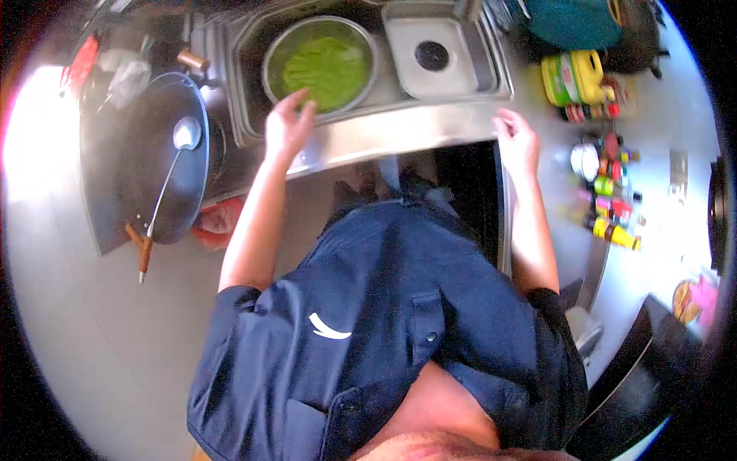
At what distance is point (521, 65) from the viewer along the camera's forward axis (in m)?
0.451

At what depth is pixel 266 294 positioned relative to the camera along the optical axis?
22.0 centimetres

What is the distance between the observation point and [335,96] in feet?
2.173

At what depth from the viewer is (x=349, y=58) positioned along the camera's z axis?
630 mm

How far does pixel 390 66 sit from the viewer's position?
0.583 m

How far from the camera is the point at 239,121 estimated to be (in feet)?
1.692

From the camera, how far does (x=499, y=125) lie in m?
0.363

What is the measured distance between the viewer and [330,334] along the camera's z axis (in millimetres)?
176

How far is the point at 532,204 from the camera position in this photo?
0.343 meters

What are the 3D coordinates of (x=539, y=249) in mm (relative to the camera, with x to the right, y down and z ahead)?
(303, 59, 330)

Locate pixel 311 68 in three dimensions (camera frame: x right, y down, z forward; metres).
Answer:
(-0.178, -0.480, 0.642)
